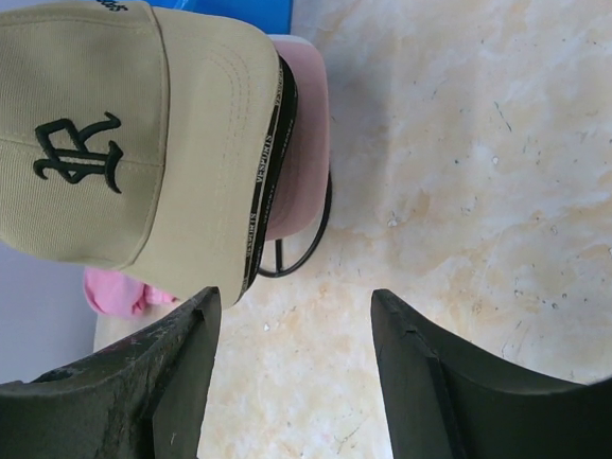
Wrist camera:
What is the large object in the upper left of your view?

It is a baseball cap.

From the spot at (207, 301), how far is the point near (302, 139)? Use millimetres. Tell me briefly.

Around 135 mm.

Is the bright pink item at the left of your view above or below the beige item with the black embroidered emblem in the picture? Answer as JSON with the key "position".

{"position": "below"}

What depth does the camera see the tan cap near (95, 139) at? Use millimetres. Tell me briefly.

About 220 mm from the camera.

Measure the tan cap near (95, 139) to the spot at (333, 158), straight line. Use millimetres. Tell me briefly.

Straight line: 201 mm.

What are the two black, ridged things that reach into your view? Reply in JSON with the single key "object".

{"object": "gripper fingers"}

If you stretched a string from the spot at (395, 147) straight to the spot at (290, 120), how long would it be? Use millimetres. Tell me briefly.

Close to 133 mm.

